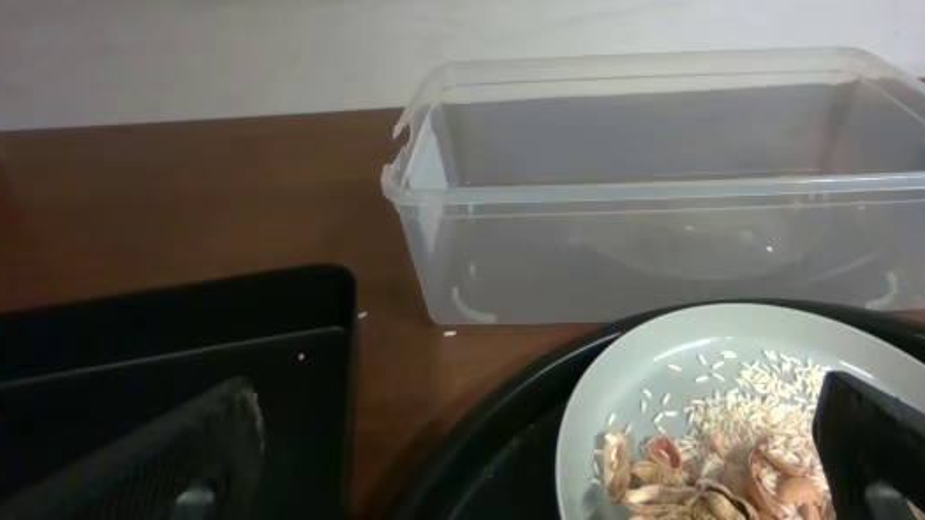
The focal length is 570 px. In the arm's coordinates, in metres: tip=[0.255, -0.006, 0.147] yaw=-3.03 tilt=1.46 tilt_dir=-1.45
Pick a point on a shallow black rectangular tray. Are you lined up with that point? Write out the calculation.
Shallow black rectangular tray: pixel (155, 362)
Spot straight below the gripper: below the picture
Error right in the picture ≈ -0.223 m
Error up in the picture ≈ 0.158 m
Picture right, in the arm's axes = (cos(yaw), sin(yaw)) = (cos(-3.03), sin(-3.03)) = (-0.994, -0.111)
Picture up, in the arm's axes = (-sin(yaw), cos(yaw)) = (0.111, -0.994)
Move = error right × picture right + error up × picture up = -0.223 × (-0.994, -0.111) + 0.158 × (0.111, -0.994) = (0.239, -0.132) m
Target = tip + move = (0.255, -0.006) + (0.239, -0.132) = (0.494, -0.138) m
Distance to move = √(0.239² + (-0.132)²) = 0.273 m
Lined up (within 0.02 m)? 0.273 ≥ 0.02, so no
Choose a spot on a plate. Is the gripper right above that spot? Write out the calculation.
Plate: pixel (719, 381)
Spot straight below the gripper: below the picture
Error right in the picture ≈ 0.083 m
Error up in the picture ≈ 0.132 m
Picture right, in the arm's axes = (cos(yaw), sin(yaw)) = (cos(-3.03), sin(-3.03)) = (-0.994, -0.111)
Picture up, in the arm's axes = (-sin(yaw), cos(yaw)) = (0.111, -0.994)
Move = error right × picture right + error up × picture up = 0.083 × (-0.994, -0.111) + 0.132 × (0.111, -0.994) = (-0.068, -0.140) m
Target = tip + move = (0.255, -0.006) + (-0.068, -0.140) = (0.187, -0.146) m
Distance to move = √((-0.068)² + (-0.140)²) = 0.156 m
Lined up (within 0.02 m)? 0.156 ≥ 0.02, so no
